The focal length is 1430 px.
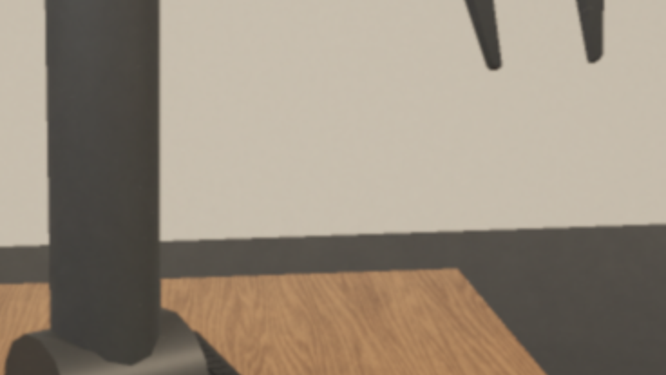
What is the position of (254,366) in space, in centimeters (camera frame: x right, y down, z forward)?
(-7.4, 16.8, 135.4)

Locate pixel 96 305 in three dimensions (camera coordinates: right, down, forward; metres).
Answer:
(-0.148, 0.074, 0.895)

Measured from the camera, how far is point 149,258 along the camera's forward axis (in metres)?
0.907

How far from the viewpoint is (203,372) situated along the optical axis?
93.9 cm

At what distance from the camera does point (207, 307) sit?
157.5cm

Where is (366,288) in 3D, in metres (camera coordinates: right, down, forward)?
(0.037, 0.115, 1.648)

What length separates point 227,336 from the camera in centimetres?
145.9

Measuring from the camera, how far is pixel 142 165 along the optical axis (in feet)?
2.918

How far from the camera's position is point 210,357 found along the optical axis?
4.317ft

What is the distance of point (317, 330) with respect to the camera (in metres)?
1.477

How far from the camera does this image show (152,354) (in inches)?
36.34

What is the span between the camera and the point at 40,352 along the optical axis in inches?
35.40
